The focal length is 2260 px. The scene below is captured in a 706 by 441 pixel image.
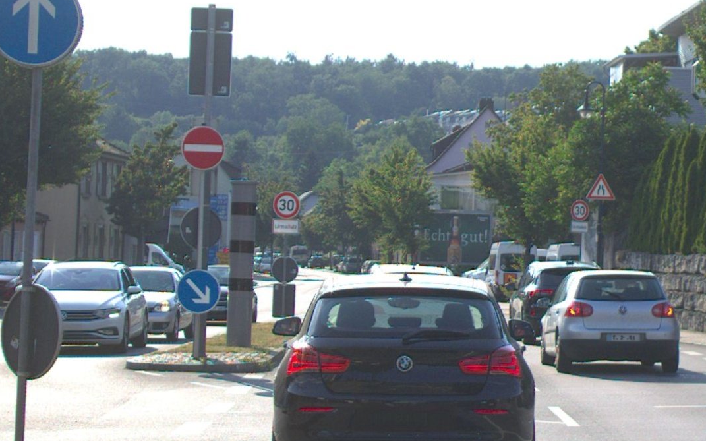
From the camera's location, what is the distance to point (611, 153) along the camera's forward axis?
66.0m

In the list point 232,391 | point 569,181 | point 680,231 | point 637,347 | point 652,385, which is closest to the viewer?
point 232,391

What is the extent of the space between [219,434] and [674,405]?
687 centimetres

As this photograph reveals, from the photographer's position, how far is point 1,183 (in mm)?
73241

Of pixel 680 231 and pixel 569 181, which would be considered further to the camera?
pixel 569 181

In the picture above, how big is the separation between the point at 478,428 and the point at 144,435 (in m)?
5.73

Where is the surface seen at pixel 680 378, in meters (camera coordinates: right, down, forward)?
(4.38, 2.09, 30.04)

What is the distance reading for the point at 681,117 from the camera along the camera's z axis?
67192 mm

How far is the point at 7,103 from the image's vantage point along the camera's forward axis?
73107 mm

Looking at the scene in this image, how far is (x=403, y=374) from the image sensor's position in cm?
1409

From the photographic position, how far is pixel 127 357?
32.6 m

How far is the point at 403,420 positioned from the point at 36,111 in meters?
60.2

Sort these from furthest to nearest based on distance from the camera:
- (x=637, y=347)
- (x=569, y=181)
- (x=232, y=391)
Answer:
(x=569, y=181), (x=637, y=347), (x=232, y=391)

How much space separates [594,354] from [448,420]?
17390mm

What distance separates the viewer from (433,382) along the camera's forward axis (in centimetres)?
1422

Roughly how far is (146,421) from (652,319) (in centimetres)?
1191

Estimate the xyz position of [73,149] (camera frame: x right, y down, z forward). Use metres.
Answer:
(-9.15, -2.32, 74.40)

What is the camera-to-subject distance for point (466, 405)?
14197 millimetres

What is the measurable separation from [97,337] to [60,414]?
13.8 metres

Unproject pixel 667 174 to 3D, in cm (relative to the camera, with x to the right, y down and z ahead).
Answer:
(896, -131, 6421)

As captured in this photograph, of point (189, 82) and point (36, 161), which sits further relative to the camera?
point (36, 161)

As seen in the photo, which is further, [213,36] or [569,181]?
[569,181]

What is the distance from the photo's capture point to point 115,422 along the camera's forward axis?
20.8 meters
